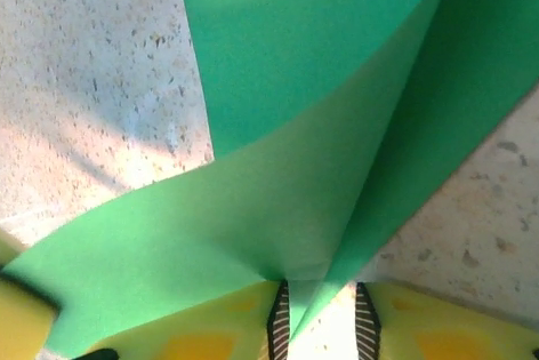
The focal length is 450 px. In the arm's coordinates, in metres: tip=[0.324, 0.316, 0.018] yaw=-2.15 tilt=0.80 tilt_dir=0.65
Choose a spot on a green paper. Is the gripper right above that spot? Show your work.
Green paper: at (327, 31)
Where the gripper would land: (347, 289)
Offset right in the image ~ -0.005 m
Offset up in the image ~ 0.055 m
Image right, in the arm's axes = (cos(yaw), sin(yaw)) = (cos(-2.15), sin(-2.15)) = (-0.547, -0.837)
Image up, in the arm's axes = (-sin(yaw), cos(yaw)) = (0.837, -0.547)
Move = offset right * image right + offset up * image up = -0.005 * (-0.547, -0.837) + 0.055 * (0.837, -0.547) = (0.049, -0.026) m
Goal = tip + move = (0.324, 0.316) + (0.049, -0.026) = (0.373, 0.290) m
Length of the move = sqrt(0.049**2 + (-0.026)**2) = 0.055 m
Lined up (within 0.02 m)? 0.055 >= 0.02, so no
